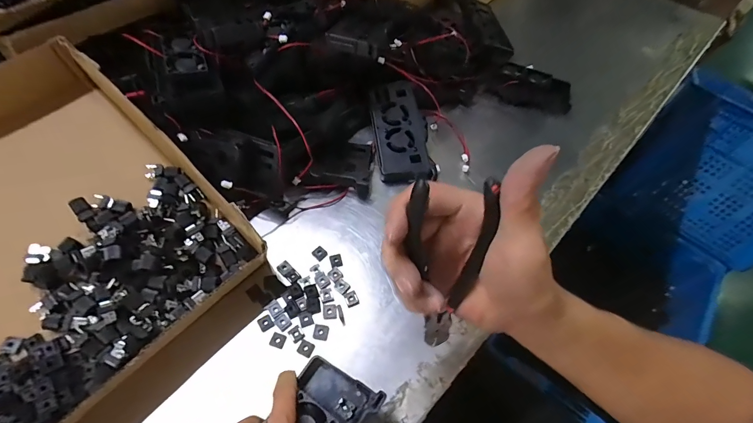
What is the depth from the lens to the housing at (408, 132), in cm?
45.3
